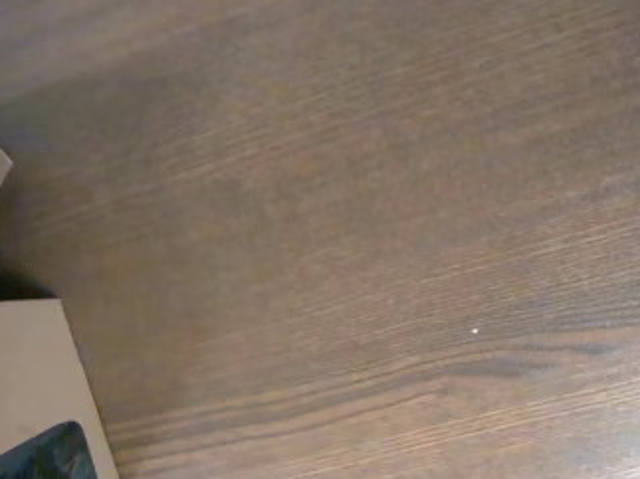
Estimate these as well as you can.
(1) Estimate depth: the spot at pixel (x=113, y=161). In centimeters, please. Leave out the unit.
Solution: 45.8
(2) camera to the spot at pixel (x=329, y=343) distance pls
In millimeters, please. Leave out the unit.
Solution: 407
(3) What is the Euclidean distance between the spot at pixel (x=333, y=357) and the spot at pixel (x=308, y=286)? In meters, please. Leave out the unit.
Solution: 0.047
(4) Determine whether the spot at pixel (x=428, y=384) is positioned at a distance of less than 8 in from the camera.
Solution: No
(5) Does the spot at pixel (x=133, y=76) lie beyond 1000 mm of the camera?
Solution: No
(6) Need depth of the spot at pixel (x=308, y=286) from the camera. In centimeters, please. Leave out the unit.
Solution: 41.3
